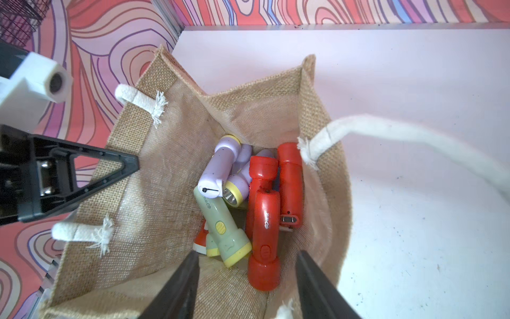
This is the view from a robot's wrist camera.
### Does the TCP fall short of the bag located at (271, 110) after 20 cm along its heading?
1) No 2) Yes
1

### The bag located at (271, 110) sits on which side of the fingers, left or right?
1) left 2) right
2

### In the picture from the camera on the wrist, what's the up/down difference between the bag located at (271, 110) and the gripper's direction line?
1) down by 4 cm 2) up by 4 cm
2

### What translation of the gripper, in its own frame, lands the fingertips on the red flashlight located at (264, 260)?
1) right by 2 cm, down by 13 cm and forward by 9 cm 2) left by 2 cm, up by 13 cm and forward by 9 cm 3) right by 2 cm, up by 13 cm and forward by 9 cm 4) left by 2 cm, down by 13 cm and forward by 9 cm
1

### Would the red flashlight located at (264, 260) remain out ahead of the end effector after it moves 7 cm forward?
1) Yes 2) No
1

